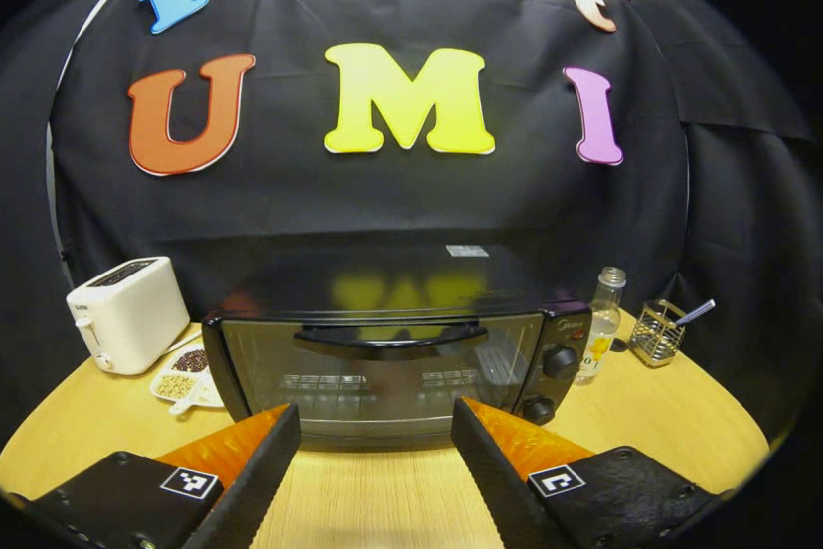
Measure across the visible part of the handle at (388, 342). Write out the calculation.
Physical size ≈ 13.3 cm
Opposite edges: (296, 345), (485, 340)
Size in pixels = √((485 − 296)² + (345 − 340)²) = 189 px
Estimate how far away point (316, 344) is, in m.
0.206
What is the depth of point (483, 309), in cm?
22.4
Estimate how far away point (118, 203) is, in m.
0.495
